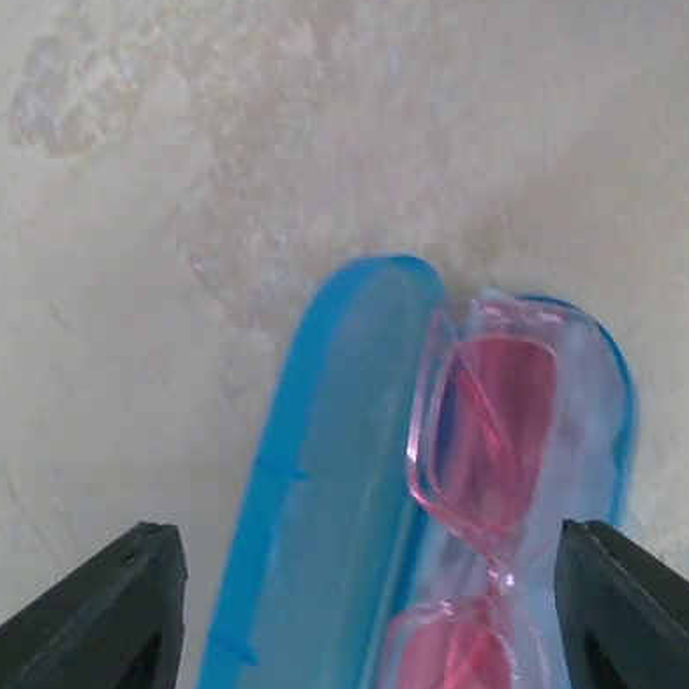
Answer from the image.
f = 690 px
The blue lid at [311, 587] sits 82 millimetres from the gripper's fingertips.
